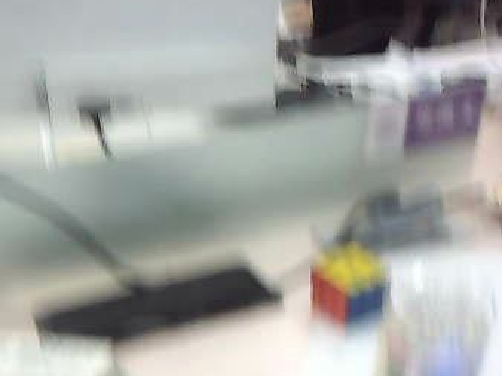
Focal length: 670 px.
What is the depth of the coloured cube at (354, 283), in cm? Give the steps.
True span: about 7.3 cm
Edges: (312, 283), (385, 283)
Apparent span = 385 - 312 = 73 px
Depth = focal length * true span / apparent span = 670 * 7.3 / 73 = 67.0 cm
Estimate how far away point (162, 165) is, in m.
0.77
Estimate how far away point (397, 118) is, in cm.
83.8
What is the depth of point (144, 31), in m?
0.84
